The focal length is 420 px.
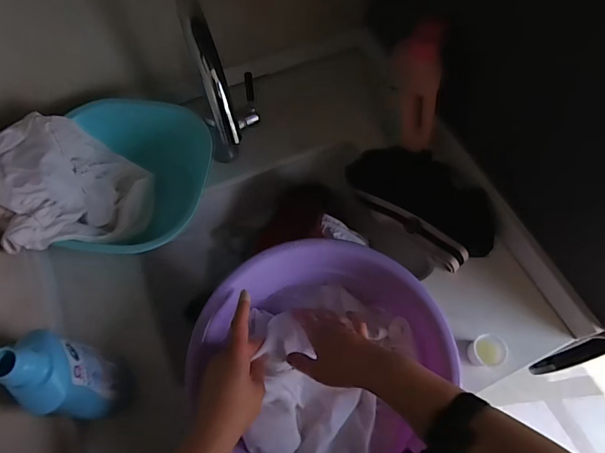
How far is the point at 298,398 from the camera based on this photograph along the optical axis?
548mm

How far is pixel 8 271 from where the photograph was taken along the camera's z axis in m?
0.57

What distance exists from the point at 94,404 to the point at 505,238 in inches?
24.99

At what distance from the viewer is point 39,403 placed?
1.357 ft

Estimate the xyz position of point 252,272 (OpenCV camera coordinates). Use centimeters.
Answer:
(-6.6, 6.2, 55.5)

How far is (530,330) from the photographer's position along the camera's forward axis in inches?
26.00

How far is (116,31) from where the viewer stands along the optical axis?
0.69m

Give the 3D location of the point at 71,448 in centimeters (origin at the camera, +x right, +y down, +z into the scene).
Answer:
(-28.4, 27.4, 51.3)

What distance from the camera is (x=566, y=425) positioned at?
141.5cm

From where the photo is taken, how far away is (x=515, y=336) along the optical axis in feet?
2.21

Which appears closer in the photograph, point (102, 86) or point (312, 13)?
point (102, 86)

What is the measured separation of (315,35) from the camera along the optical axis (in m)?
0.89

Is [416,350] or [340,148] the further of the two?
[340,148]

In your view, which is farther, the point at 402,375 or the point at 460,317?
the point at 460,317

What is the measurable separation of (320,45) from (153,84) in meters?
0.38

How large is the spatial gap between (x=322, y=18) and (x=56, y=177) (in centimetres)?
60.1

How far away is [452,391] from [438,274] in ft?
0.99

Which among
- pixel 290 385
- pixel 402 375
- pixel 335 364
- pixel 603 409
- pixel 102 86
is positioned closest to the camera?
pixel 402 375

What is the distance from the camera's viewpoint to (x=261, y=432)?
51.1cm

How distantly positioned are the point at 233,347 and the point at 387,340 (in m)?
0.22

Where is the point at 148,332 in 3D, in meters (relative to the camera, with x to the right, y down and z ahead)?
(-0.236, 0.163, 0.638)

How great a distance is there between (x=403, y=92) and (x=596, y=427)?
134.6 centimetres

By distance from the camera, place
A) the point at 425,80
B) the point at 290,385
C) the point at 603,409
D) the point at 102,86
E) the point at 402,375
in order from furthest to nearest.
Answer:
1. the point at 603,409
2. the point at 102,86
3. the point at 425,80
4. the point at 290,385
5. the point at 402,375
